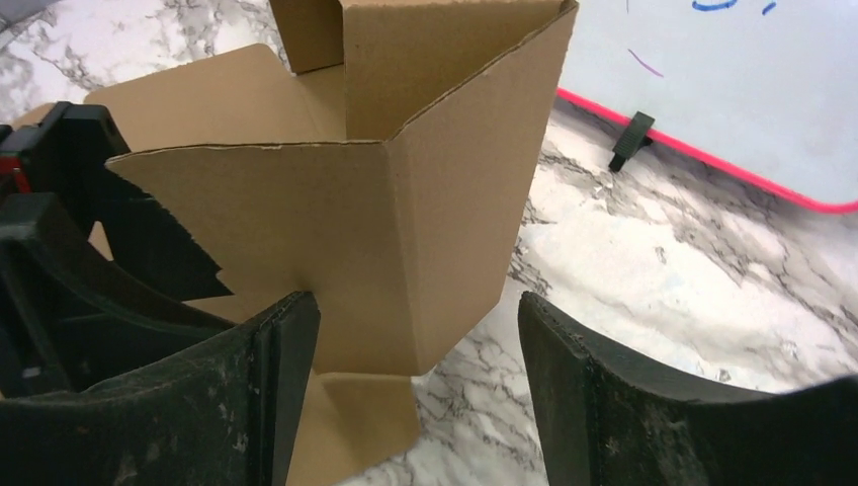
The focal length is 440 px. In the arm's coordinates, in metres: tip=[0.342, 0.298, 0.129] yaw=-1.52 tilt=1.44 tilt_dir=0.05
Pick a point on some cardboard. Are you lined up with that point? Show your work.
Cardboard: at (341, 174)
Going straight down, the gripper lands at: (416, 301)
Offset right in the image ≈ -0.014 m
Offset up in the image ≈ 0.004 m
Image right, in the arm's axes = (cos(yaw), sin(yaw)) = (cos(-1.52), sin(-1.52)) = (0.051, -0.999)
Image up, in the arm's axes = (-sin(yaw), cos(yaw)) = (0.999, 0.051)
Move = offset right · image right + offset up · image up = -0.014 · (0.051, -0.999) + 0.004 · (0.999, 0.051) = (0.003, 0.014) m
Goal = tip + move = (0.342, 0.298) + (0.003, 0.014) = (0.345, 0.312) m
Distance to move = √(0.003² + 0.014²) = 0.014 m
Lined up (within 0.02 m)? 0.014 < 0.02, so yes
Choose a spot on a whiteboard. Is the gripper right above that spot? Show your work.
Whiteboard: at (734, 68)
Going straight down, the gripper lands at: (416, 301)
Offset right in the image ≈ 0.193 m
Offset up in the image ≈ 0.171 m
Image right, in the arm's axes = (cos(yaw), sin(yaw)) = (cos(-1.52), sin(-1.52)) = (0.051, -0.999)
Image up, in the arm's axes = (-sin(yaw), cos(yaw)) = (0.999, 0.051)
Move = offset right · image right + offset up · image up = 0.193 · (0.051, -0.999) + 0.171 · (0.999, 0.051) = (0.181, -0.184) m
Goal = tip + move = (0.342, 0.298) + (0.181, -0.184) = (0.523, 0.114) m
Distance to move = √(0.181² + (-0.184)²) = 0.258 m
Lined up (within 0.02 m)? 0.258 ≥ 0.02, so no
